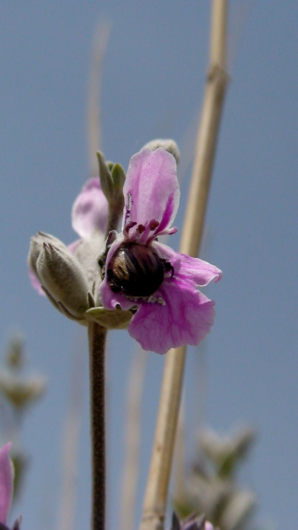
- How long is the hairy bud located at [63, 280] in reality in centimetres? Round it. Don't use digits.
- One centimetre.
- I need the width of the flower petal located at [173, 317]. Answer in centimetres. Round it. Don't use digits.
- One centimetre.
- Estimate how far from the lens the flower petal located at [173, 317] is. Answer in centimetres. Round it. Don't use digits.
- Twelve centimetres.
